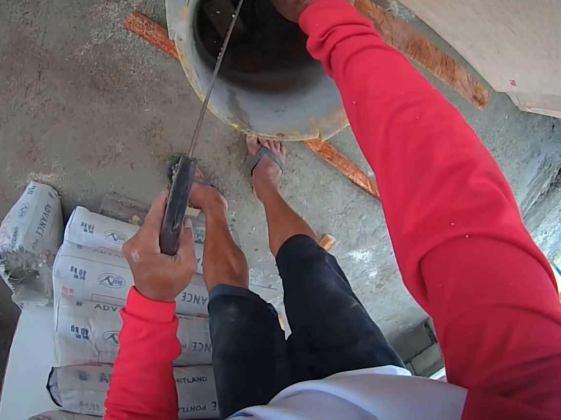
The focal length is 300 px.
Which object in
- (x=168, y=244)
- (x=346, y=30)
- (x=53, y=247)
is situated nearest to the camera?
(x=346, y=30)

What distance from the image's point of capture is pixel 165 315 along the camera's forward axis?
1.075ft

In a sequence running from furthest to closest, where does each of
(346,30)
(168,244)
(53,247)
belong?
(53,247)
(168,244)
(346,30)

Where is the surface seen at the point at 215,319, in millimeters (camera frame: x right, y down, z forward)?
(-130, 228, 583)

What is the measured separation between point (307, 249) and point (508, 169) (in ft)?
4.515

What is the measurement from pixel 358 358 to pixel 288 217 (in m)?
0.394

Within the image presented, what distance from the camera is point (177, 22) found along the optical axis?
302 mm

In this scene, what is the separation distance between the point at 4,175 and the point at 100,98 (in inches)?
19.20

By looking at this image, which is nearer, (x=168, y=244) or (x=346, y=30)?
(x=346, y=30)

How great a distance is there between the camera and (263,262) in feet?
3.921

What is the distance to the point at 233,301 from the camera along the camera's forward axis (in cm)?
59.3

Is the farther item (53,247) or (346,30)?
(53,247)

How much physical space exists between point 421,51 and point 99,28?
0.711 meters

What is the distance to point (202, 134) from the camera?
32.04 inches

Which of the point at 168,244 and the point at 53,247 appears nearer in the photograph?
the point at 168,244

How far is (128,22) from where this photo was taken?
545 mm

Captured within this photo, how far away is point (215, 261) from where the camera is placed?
2.321 feet

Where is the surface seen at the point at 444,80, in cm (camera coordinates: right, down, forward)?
(26.4, -19.6, 39.5)

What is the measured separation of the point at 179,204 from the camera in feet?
0.938

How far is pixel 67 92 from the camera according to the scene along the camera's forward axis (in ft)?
2.023

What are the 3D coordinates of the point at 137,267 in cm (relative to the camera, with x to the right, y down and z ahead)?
(-15.2, 6.5, 29.6)

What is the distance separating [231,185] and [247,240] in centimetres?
25.5

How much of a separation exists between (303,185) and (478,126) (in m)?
0.812
